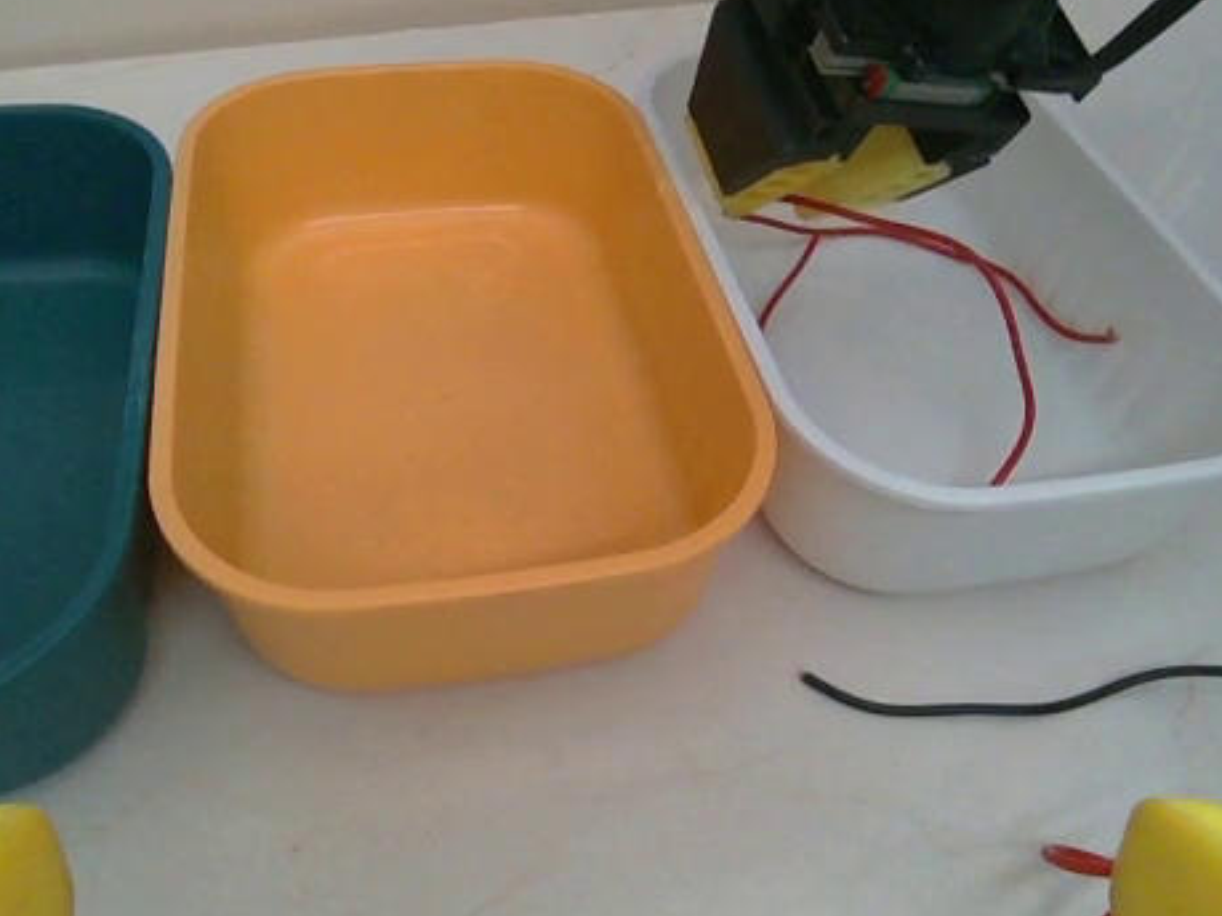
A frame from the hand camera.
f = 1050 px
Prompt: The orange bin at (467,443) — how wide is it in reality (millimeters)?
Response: 163mm

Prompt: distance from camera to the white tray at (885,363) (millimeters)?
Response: 396mm

